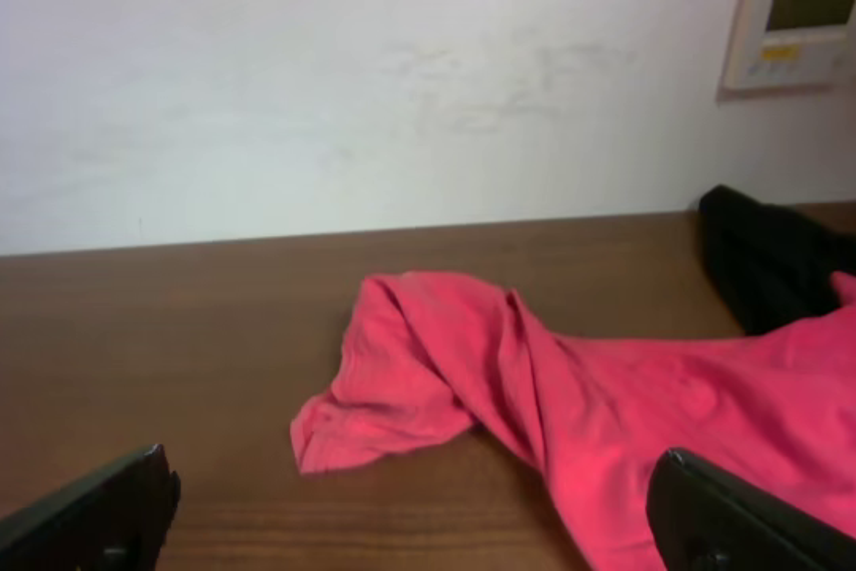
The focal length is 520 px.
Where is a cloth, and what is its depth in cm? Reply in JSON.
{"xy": [790, 403], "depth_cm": 30.7}
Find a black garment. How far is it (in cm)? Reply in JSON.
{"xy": [772, 252], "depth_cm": 45.5}
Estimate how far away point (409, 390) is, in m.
0.341
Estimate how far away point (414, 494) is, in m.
0.306
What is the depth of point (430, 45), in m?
0.533
